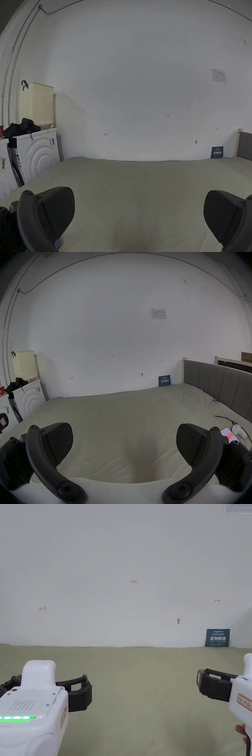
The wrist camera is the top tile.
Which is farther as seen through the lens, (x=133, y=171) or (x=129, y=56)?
(x=129, y=56)

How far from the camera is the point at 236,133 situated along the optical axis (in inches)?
38.51

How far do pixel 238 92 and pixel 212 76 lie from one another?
0.432 m

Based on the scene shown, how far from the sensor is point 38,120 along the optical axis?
1002mm

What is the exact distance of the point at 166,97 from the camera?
43.81 inches

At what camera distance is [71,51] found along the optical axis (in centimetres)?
126.3

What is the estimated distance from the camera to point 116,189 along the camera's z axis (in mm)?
644

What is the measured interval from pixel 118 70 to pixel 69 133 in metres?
0.925

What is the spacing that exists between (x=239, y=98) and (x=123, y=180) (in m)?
1.614

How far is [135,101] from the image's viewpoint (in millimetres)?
1170

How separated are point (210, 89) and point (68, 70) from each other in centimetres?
171.0

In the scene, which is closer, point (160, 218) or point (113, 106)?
point (160, 218)

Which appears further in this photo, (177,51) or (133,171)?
(177,51)

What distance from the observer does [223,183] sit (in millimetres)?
530

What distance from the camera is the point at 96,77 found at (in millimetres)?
1223

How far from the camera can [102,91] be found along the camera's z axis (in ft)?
4.005

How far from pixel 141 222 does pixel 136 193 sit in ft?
0.736

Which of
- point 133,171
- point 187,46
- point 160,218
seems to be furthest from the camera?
point 187,46

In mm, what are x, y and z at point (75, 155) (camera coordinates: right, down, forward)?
(-633, 345, 1334)

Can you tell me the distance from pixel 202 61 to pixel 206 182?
1.254m

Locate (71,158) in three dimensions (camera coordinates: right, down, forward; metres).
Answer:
(-0.632, 0.357, 1.205)

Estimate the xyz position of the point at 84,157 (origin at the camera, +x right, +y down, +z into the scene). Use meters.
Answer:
(-0.477, 0.355, 1.245)

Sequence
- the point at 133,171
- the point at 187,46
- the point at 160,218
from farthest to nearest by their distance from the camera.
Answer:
the point at 187,46 > the point at 133,171 > the point at 160,218
